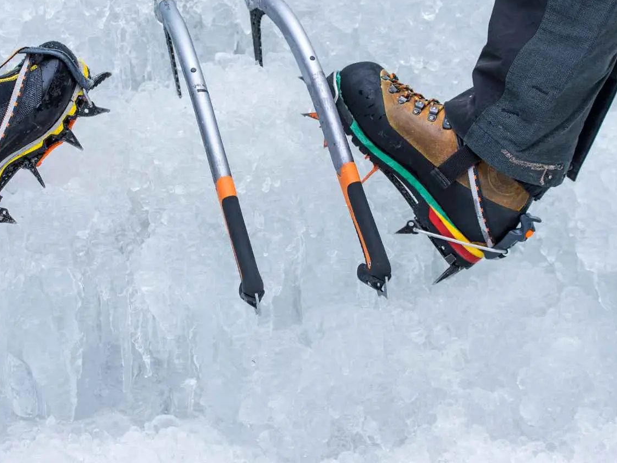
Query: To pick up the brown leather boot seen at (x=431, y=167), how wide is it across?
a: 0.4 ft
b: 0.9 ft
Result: a: 0.4 ft
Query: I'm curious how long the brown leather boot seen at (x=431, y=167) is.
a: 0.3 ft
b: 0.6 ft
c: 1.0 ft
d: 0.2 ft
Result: c: 1.0 ft
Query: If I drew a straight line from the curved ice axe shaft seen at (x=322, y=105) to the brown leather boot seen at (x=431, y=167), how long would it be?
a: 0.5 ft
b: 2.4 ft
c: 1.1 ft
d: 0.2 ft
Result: a: 0.5 ft
